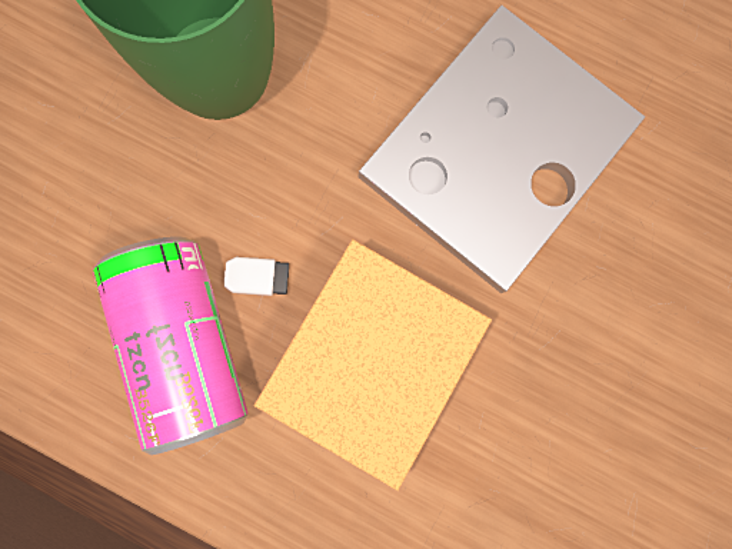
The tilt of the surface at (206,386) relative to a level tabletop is 37 degrees.
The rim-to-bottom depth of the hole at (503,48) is 4 mm.
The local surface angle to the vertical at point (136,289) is 86 degrees.
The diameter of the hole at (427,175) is 27 mm.
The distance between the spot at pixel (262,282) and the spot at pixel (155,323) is 83 mm.
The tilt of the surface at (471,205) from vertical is 90 degrees.
